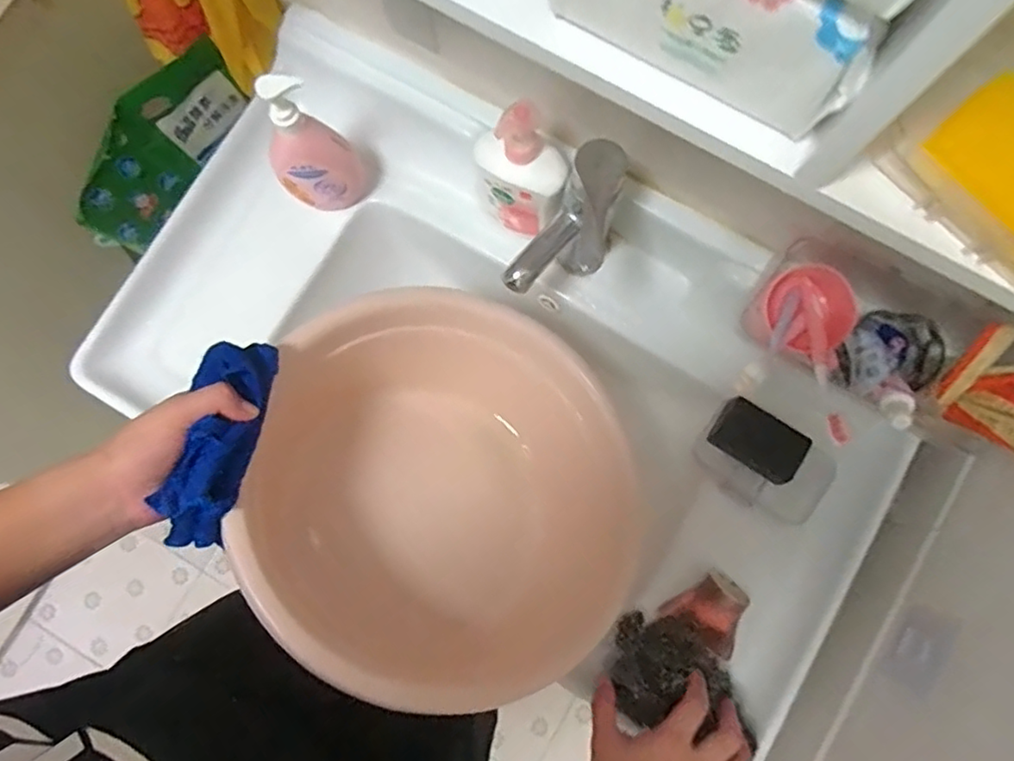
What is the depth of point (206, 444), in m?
0.42
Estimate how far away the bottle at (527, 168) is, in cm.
60.0
